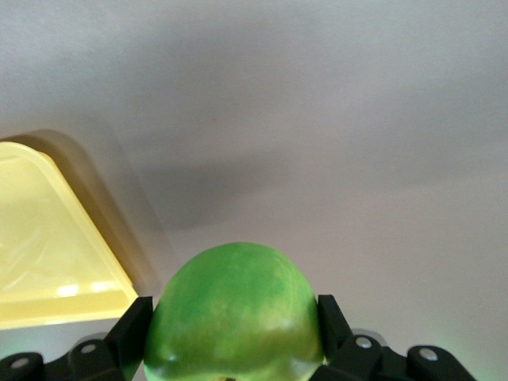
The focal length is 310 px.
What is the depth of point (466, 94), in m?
0.262
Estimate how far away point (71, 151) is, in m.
0.314
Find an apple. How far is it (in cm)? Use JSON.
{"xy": [235, 315], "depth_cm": 11.7}
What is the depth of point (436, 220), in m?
0.336
